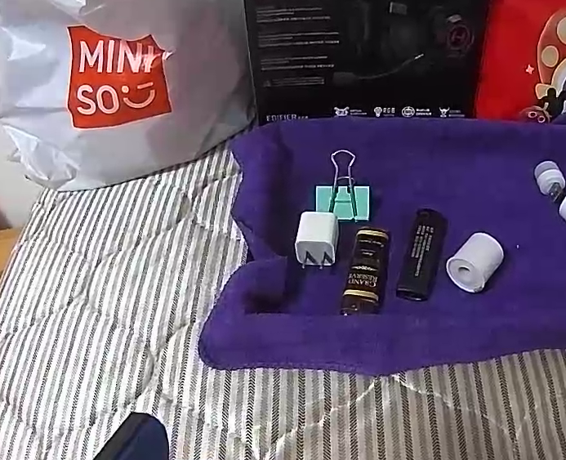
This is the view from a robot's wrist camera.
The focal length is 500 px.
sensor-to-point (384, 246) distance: 0.352 m
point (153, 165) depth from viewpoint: 0.450 m
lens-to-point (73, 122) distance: 0.391 m
